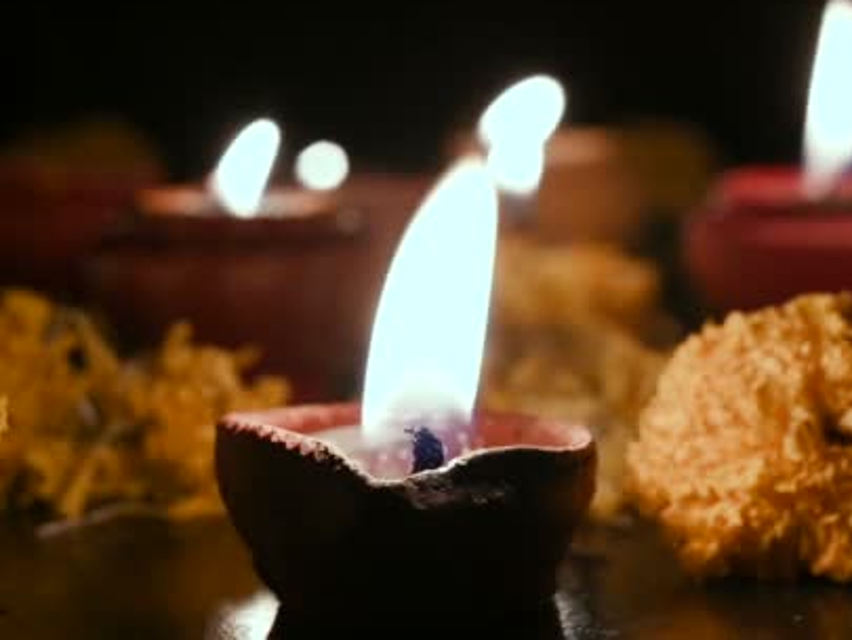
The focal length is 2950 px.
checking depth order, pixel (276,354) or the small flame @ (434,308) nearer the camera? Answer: small flame @ (434,308)
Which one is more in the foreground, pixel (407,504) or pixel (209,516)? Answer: pixel (407,504)
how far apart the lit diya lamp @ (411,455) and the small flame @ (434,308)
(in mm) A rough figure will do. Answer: 27
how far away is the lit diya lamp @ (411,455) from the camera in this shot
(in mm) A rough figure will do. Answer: 469
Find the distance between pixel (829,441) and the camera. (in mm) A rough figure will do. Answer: 482
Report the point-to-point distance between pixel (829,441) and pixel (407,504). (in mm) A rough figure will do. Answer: 81
